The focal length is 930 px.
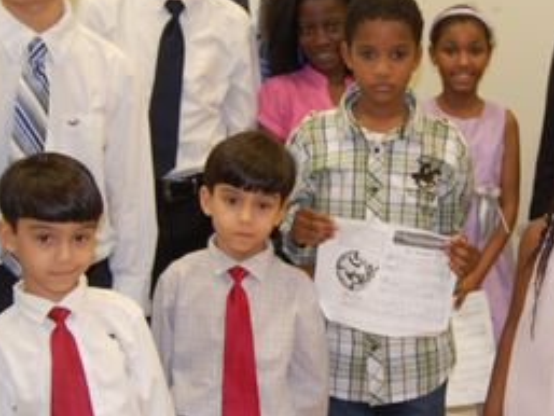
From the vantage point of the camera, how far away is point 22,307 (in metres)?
1.78

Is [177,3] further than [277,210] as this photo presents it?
Yes

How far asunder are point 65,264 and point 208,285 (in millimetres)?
339

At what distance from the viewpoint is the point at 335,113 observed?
7.30 ft

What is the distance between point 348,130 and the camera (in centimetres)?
219

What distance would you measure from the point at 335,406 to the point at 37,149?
0.91 m

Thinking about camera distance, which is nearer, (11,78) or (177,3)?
(11,78)

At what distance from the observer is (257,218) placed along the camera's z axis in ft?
6.46

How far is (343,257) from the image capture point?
214 centimetres

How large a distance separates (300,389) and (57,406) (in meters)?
0.55

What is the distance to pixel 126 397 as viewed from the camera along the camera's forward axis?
1.80 m

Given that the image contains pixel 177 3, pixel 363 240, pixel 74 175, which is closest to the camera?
pixel 74 175

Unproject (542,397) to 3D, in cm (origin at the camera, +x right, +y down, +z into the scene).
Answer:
(58, 42, 199)

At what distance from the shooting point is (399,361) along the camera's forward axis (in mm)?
2186

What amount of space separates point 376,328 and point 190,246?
2.62 feet

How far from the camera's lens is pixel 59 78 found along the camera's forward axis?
7.19 ft

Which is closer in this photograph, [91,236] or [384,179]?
[91,236]

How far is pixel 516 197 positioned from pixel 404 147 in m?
0.79

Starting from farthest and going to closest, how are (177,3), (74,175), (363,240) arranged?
(177,3), (363,240), (74,175)

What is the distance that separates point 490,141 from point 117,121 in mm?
1148

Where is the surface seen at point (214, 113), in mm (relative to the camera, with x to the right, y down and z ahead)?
(-178, -277, 2763)

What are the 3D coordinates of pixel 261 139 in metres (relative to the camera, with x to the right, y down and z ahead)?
(-0.03, -0.15, 2.00)

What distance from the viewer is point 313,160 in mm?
2201
